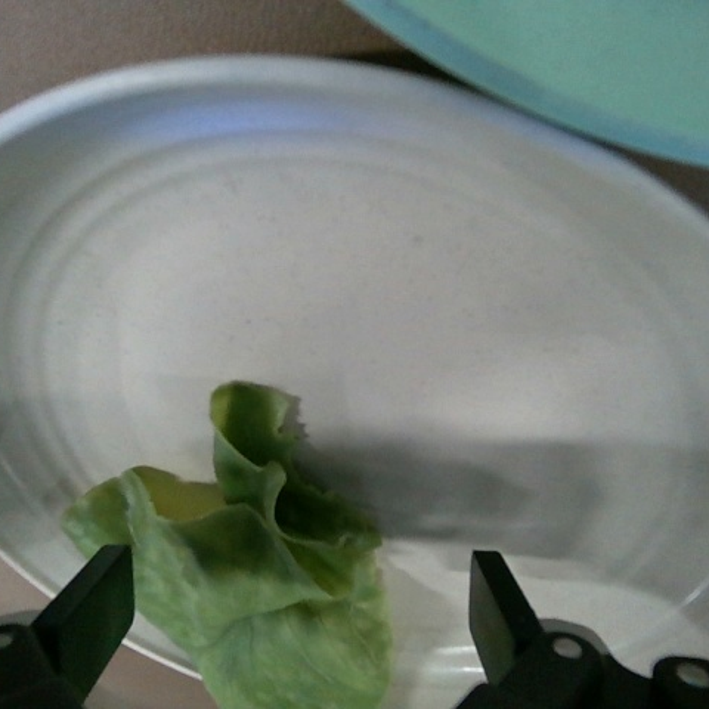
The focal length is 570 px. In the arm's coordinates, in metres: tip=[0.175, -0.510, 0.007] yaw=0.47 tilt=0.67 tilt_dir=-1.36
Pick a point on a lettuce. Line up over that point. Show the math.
Lettuce: at (256, 575)
Going straight down, the gripper lands at: (302, 577)
Offset right in the image: about -0.009 m
Offset up in the image: about 0.018 m
Image right, in the arm's axes = (cos(yaw), sin(yaw)) = (cos(0.47), sin(0.47)) = (0.892, 0.453)
Image up, in the arm's axes = (-sin(yaw), cos(yaw)) = (-0.453, 0.892)
Move = offset right * image right + offset up * image up = -0.009 * (0.892, 0.453) + 0.018 * (-0.453, 0.892) = (-0.016, 0.012) m
New position = tip + move = (0.175, -0.510) + (-0.016, 0.012) = (0.159, -0.498) m
Length of the move = sqrt((-0.016)^2 + 0.012^2) = 0.02000 m
Lined up to begin with (within 0.02 m)? 0.02000 >= 0.02, so no
